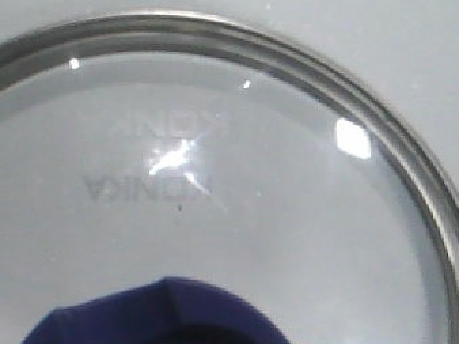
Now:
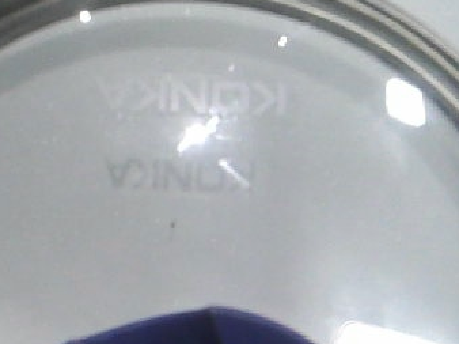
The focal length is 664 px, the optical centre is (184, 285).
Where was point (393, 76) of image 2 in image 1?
[327, 112]
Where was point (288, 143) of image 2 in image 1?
[238, 165]
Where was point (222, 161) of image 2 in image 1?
[183, 179]
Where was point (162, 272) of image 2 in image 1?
[133, 275]
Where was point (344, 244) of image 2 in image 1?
[288, 251]
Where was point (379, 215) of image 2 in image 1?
[318, 226]
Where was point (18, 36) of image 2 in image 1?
[14, 77]
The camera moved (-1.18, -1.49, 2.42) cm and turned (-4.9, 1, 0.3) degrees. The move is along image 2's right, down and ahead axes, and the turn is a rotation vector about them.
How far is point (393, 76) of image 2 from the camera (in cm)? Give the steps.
Same point in image 1: (327, 112)
Lens distortion: small
With the camera's turn undone = (327, 112) rotated by (4.9, -1, -0.3) degrees = (317, 50)
Parallax in x = 317 - 393 = -76 px
Pixels from centre = 317 - 184 = 133 px
Depth = (focal length * move right - pixels from centre * move ahead) / parallax = (664 * (-1.18) - 133 * 2.42) / (-76) = (-783.52 - 321.86) / (-76) = -1105.38 / (-76) = 14.5 cm
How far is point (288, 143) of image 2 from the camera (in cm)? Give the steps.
Same point in image 1: (238, 165)
Lens distortion: small
With the camera's turn undone = (238, 165) rotated by (4.9, -1, -0.3) degrees = (226, 105)
Parallax in x = 226 - 288 = -62 px
Pixels from centre = 226 - 184 = 42 px
Depth = (focal length * move right - pixels from centre * move ahead) / parallax = (664 * (-1.18) - 42 * 2.42) / (-62) = (-783.52 - 101.64) / (-62) = -885.16 / (-62) = 14.3 cm
